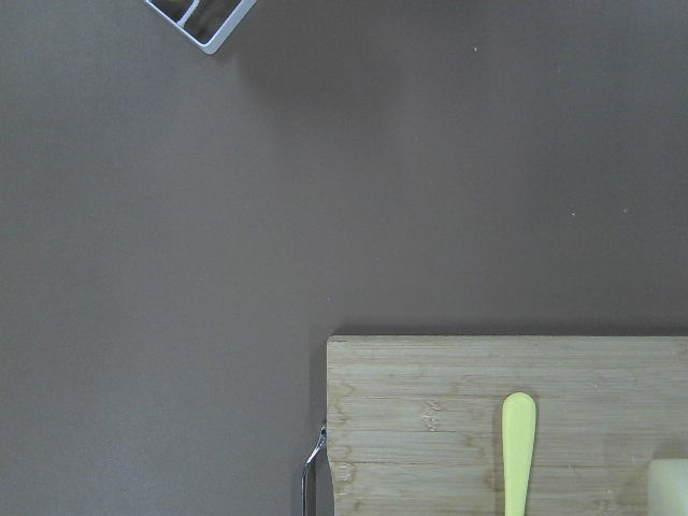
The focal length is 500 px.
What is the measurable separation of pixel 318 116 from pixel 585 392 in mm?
266

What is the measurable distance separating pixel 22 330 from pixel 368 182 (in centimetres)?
28.0

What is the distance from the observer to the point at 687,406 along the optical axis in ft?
1.097

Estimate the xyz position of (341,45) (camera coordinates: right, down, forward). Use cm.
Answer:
(-0.2, -15.4, 35.8)

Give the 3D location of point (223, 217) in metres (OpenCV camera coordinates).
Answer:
(-0.088, -0.032, 0.364)

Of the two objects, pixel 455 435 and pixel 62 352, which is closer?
pixel 455 435

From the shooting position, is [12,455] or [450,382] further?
[12,455]

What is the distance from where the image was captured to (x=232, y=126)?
363 millimetres

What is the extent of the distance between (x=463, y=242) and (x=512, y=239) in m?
0.034

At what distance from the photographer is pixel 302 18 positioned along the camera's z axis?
0.359 m

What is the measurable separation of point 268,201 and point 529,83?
203mm

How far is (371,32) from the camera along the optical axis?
357mm

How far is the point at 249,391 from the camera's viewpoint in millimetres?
366

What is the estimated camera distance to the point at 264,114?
36.1 centimetres

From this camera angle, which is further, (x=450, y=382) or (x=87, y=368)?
(x=87, y=368)

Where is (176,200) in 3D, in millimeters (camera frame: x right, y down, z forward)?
(-123, -44, 366)

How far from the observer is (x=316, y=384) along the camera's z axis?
363 mm

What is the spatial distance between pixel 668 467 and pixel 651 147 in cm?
21.6

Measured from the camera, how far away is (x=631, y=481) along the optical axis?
0.337 metres

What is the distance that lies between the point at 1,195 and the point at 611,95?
448 mm

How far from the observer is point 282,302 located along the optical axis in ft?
1.192
